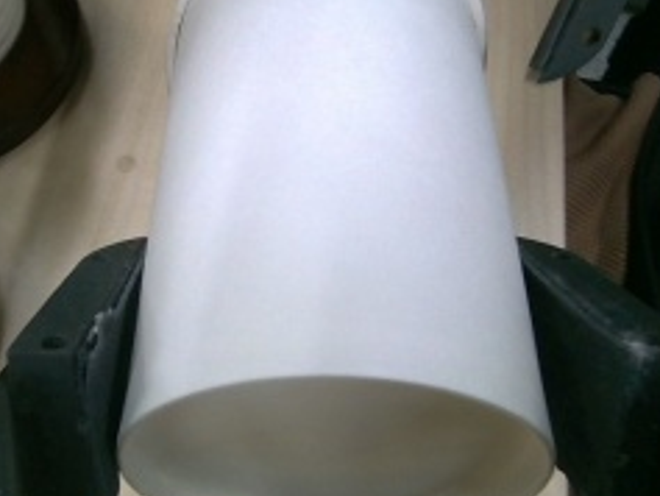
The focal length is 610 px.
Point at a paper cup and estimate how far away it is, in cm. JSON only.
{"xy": [332, 229], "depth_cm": 6.6}
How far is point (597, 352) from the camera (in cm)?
6.8
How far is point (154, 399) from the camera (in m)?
0.065
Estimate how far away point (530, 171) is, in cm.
21.5
